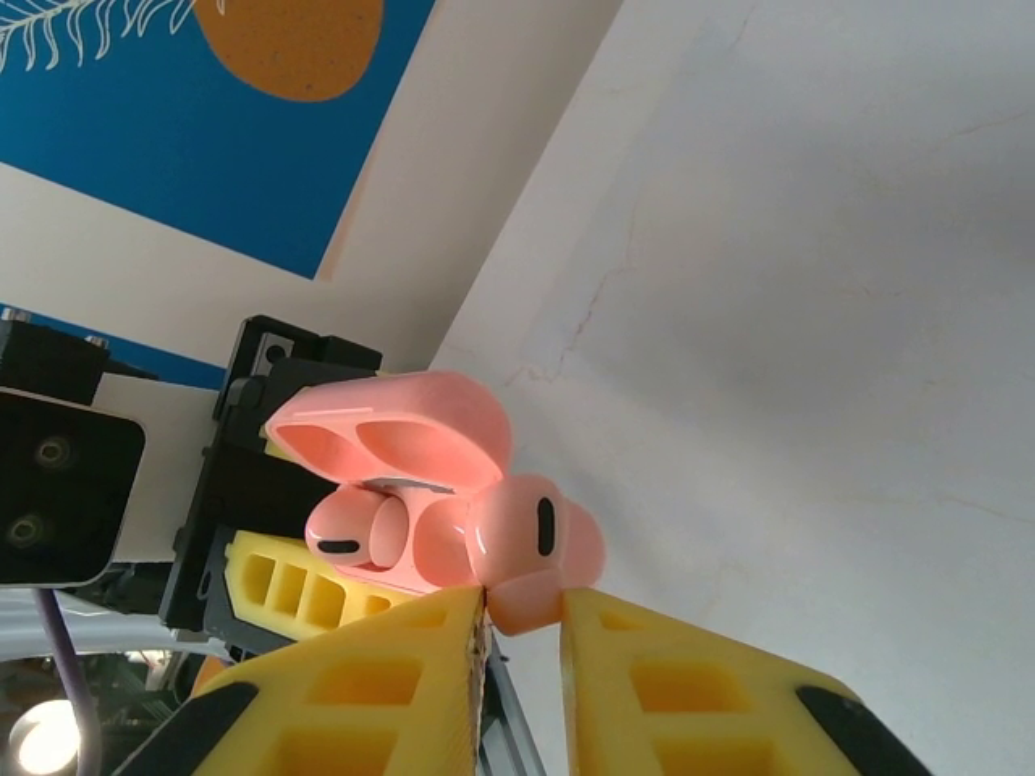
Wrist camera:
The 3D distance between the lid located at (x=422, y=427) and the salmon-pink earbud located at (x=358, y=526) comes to 3.1 centimetres.
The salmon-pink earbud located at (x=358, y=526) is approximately 1.4 centimetres in width.
